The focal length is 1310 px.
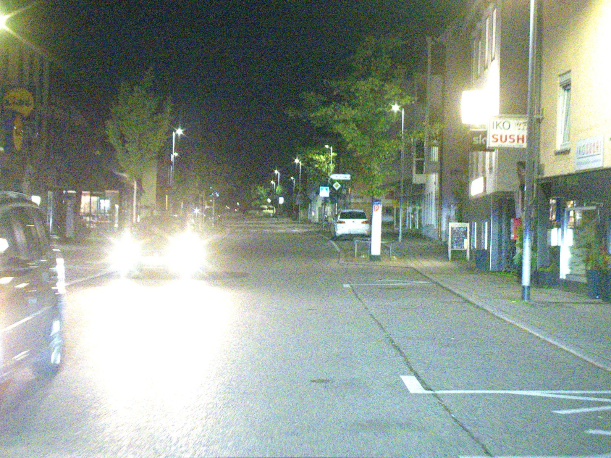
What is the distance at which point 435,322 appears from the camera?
18.4 metres

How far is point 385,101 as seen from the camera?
134 feet

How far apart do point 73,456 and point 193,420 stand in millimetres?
1592

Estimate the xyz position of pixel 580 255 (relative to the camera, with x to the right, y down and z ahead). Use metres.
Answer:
(5.32, 0.52, 25.43)

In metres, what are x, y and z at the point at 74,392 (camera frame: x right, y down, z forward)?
(-1.96, 1.39, 11.10)

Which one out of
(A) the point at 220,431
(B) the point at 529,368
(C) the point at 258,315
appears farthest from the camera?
(C) the point at 258,315

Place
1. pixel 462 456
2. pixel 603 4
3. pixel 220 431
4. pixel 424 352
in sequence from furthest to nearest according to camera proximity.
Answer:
pixel 603 4 → pixel 424 352 → pixel 220 431 → pixel 462 456

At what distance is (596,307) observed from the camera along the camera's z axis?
2103 centimetres

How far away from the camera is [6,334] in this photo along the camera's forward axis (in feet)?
30.5

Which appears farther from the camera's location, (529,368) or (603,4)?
(603,4)

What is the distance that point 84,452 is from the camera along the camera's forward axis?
842cm

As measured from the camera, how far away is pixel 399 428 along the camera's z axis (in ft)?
31.1

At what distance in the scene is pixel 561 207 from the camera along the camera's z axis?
27101 millimetres

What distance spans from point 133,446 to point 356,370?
447cm

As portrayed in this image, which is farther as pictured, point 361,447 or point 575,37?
point 575,37

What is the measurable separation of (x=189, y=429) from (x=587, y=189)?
16.4m

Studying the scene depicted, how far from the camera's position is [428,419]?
9844 millimetres

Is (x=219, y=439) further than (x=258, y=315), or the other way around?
(x=258, y=315)

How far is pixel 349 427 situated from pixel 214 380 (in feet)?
8.89

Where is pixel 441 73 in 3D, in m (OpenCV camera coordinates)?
(5.71, -6.49, 55.19)

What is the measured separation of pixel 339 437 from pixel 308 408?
48.7 inches

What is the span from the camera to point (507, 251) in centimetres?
3339

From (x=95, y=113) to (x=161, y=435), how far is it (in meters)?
65.6
